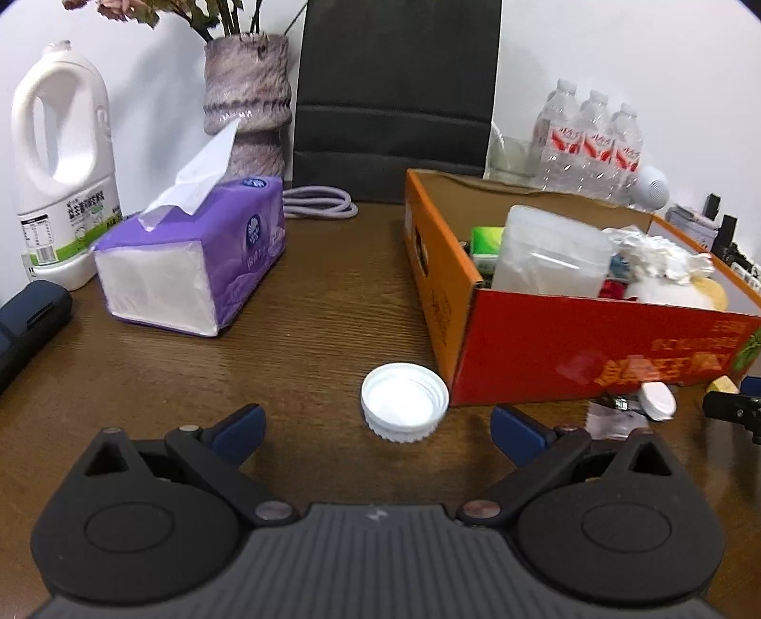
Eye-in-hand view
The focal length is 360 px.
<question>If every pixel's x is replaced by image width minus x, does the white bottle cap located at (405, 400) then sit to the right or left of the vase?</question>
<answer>left</answer>
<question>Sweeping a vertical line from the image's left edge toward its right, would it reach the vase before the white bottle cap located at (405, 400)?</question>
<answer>yes</answer>
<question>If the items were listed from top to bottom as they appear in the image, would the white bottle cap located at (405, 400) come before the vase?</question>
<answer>no</answer>
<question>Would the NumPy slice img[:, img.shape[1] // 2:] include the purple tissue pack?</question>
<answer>no</answer>
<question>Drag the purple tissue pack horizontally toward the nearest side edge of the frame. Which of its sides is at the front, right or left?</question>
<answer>left</answer>
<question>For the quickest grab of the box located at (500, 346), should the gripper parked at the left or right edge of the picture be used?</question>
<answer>right</answer>
